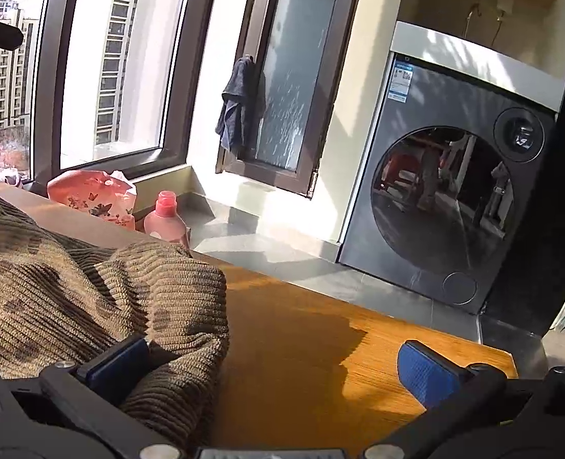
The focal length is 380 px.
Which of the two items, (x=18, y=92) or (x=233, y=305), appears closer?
(x=233, y=305)

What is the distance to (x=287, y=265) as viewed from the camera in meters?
1.425

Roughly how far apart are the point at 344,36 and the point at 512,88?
0.631 metres

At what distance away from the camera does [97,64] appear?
3.828 ft

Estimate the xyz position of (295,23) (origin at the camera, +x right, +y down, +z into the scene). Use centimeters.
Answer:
(5.3, -81.2, 135.3)

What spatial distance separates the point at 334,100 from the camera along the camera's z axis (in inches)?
54.27

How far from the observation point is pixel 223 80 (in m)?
1.500

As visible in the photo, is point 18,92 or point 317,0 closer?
point 18,92

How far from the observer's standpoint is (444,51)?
1136mm

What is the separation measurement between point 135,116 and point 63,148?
438 mm

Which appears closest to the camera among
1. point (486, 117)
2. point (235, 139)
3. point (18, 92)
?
point (18, 92)

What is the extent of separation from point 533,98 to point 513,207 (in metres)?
0.391

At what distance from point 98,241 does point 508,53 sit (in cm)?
207.2

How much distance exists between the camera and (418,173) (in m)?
1.258

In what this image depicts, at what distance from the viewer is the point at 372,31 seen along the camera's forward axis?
1.223 meters

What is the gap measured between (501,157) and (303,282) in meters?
0.824

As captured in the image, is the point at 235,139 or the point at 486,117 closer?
the point at 486,117

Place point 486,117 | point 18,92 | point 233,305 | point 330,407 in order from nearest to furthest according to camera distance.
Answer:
point 330,407
point 233,305
point 18,92
point 486,117

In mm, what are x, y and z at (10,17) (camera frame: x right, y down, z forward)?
(-754, -613, 745)

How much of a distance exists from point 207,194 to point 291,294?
1445 mm

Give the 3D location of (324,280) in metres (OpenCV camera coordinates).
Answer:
(0.152, 0.183, 1.379)

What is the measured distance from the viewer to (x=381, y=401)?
21.3cm

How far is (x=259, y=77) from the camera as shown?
1473mm
